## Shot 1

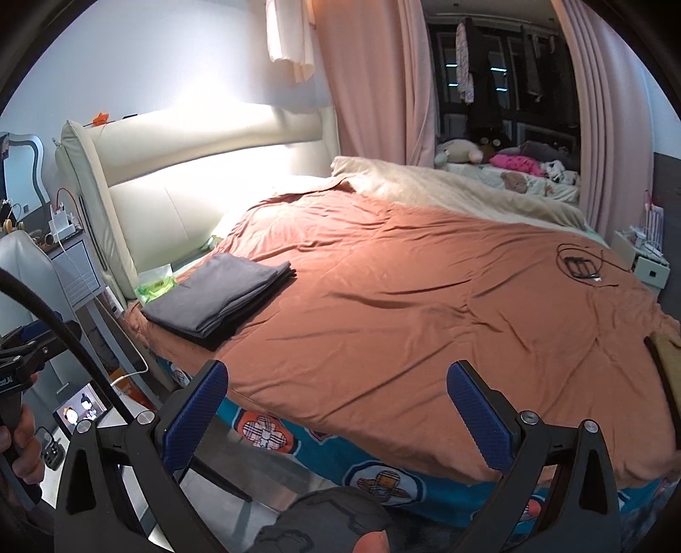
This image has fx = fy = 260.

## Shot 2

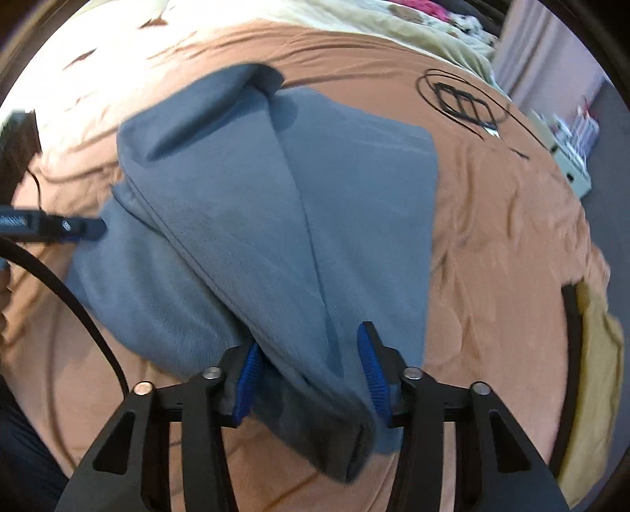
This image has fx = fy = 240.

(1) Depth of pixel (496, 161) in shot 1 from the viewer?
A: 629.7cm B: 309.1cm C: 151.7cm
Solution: C
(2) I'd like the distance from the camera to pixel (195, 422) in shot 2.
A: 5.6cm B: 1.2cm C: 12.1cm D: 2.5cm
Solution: A
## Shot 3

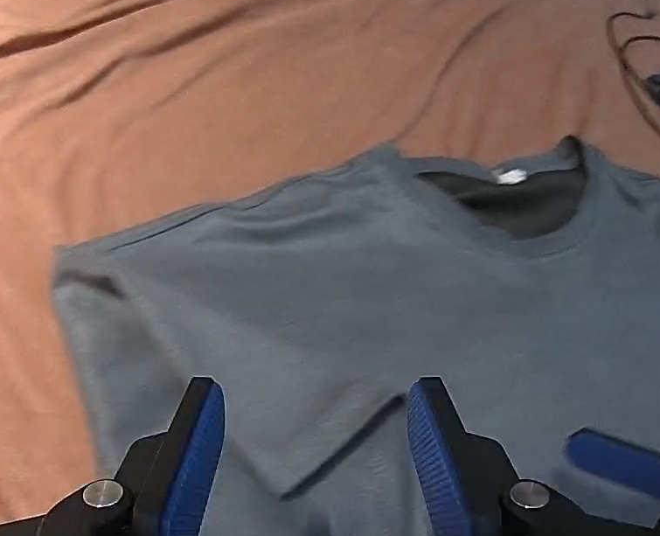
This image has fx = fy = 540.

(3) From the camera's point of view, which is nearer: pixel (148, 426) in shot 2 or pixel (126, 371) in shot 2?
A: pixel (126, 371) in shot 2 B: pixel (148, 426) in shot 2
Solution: B
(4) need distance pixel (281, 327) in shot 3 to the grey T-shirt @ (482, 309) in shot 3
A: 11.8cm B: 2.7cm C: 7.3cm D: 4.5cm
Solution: A
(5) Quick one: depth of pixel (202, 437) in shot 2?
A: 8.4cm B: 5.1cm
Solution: B
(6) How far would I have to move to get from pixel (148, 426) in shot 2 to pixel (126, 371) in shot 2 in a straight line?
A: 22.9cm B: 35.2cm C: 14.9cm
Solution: C
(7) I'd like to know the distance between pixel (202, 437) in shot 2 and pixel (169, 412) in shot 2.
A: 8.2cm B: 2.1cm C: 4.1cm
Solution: B
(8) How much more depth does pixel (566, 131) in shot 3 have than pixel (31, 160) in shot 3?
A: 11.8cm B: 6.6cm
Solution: A
